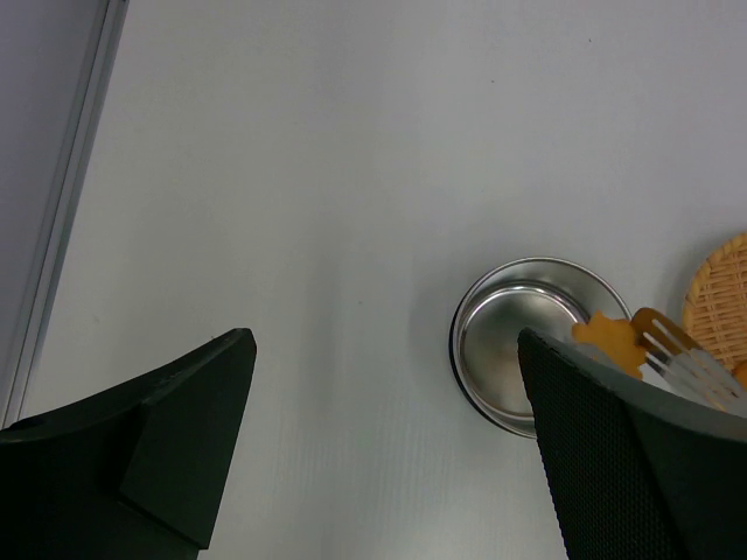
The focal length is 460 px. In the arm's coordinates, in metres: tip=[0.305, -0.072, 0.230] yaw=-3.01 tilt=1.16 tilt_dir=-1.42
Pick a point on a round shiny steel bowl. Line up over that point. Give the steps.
Round shiny steel bowl: at (543, 294)
Going straight down, the gripper lands at: (400, 385)
Error right in the image ≈ 0.112 m
Error up in the image ≈ 0.066 m
Image right, in the arm's axes = (cos(yaw), sin(yaw)) = (cos(-3.01), sin(-3.01)) = (-0.991, -0.131)
Image up, in the arm's axes = (-sin(yaw), cos(yaw)) = (0.131, -0.991)
Move = error right * image right + error up * image up = 0.112 * (-0.991, -0.131) + 0.066 * (0.131, -0.991) = (-0.102, -0.080) m
New position = tip + move = (0.305, -0.072) + (-0.102, -0.080) = (0.203, -0.152) m
Distance to move = sqrt((-0.102)^2 + (-0.080)^2) = 0.130 m
Lined up to begin with (within 0.02 m)? 0.130 >= 0.02, so no
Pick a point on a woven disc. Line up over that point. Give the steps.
Woven disc: at (714, 317)
Going straight down, the gripper lands at: (400, 385)
Error right in the image ≈ 0.233 m
Error up in the image ≈ 0.045 m
Image right, in the arm's axes = (cos(yaw), sin(yaw)) = (cos(-3.01), sin(-3.01)) = (-0.991, -0.131)
Image up, in the arm's axes = (-sin(yaw), cos(yaw)) = (0.131, -0.991)
Move = error right * image right + error up * image up = 0.233 * (-0.991, -0.131) + 0.045 * (0.131, -0.991) = (-0.225, -0.075) m
New position = tip + move = (0.305, -0.072) + (-0.225, -0.075) = (0.080, -0.147) m
Distance to move = sqrt((-0.225)^2 + (-0.075)^2) = 0.237 m
Lined up to begin with (within 0.02 m)? 0.237 >= 0.02, so no
